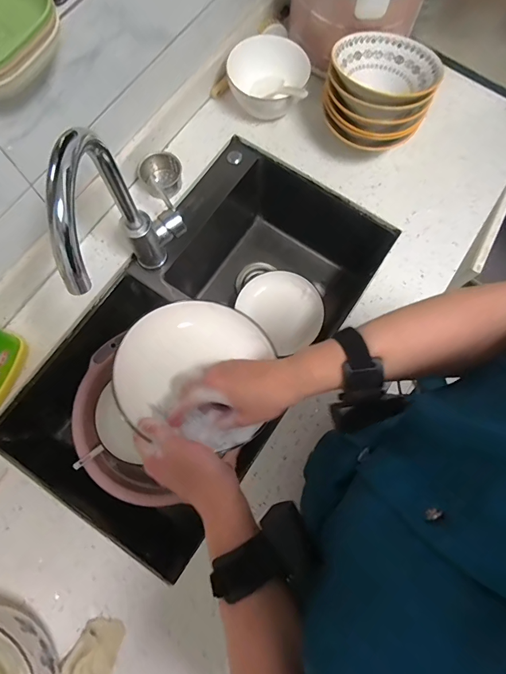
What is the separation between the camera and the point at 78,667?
50.1 centimetres

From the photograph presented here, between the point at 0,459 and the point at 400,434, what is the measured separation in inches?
22.90

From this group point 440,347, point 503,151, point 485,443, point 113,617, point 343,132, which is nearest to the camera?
point 485,443

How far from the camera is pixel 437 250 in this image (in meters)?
0.68

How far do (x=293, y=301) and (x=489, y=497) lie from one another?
2.151ft

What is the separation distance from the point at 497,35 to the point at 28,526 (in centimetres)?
130.0

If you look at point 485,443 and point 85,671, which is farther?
point 85,671

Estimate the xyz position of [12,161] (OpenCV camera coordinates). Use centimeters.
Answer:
(-30.8, -22.6, 49.0)

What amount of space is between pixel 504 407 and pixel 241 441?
24.7cm

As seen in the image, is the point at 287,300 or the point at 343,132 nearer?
the point at 343,132

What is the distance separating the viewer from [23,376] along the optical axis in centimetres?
61.2

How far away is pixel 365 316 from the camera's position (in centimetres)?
64.6

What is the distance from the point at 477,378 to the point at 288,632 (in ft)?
0.84

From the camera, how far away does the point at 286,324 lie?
2.814ft

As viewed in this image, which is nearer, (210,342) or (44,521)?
(210,342)

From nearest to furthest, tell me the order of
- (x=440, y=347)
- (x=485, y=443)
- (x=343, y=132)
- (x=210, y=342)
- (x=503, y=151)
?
(x=485, y=443) → (x=440, y=347) → (x=210, y=342) → (x=343, y=132) → (x=503, y=151)

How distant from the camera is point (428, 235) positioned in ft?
2.26

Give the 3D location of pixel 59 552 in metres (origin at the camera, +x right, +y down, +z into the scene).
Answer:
(-0.276, 0.308, 0.545)

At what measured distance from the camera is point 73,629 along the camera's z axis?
0.52 metres

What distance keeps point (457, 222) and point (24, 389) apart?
0.81 metres

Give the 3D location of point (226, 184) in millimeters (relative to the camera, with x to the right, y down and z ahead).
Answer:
(-51, -292, 732)

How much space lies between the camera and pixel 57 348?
0.64 m

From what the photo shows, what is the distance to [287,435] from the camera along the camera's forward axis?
592mm
